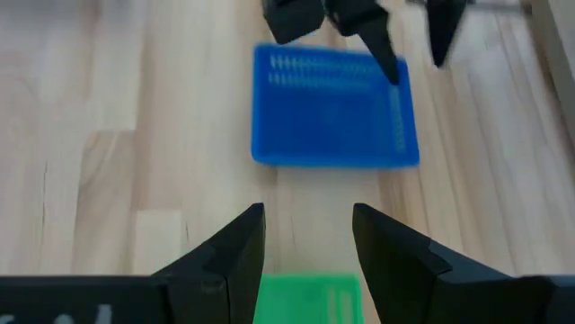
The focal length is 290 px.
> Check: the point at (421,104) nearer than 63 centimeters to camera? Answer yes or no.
Yes
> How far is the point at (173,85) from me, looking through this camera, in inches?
Roughly 12 inches.
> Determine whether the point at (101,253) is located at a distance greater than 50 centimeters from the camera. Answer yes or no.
No
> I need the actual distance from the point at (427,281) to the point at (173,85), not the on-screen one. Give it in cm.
That's roughly 31 centimeters.
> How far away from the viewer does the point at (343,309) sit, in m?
0.24 meters.
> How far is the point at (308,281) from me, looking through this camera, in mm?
About 273 millimeters from the camera.
